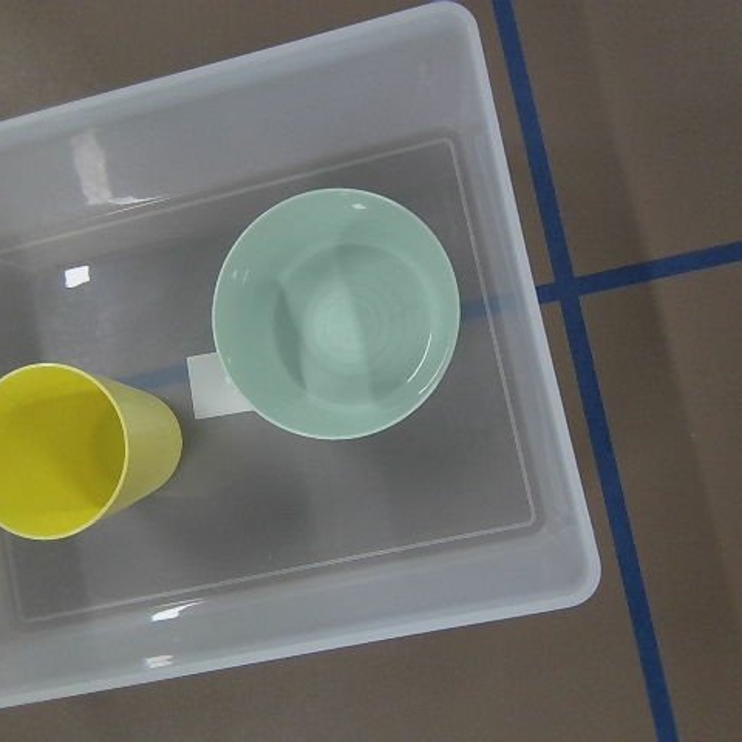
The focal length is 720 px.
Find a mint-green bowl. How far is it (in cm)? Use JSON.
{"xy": [337, 297], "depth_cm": 38.7}
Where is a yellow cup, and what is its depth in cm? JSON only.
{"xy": [67, 444], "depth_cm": 37.0}
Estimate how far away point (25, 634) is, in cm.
39.5
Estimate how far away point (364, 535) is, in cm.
38.0
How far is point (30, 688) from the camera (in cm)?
29.6
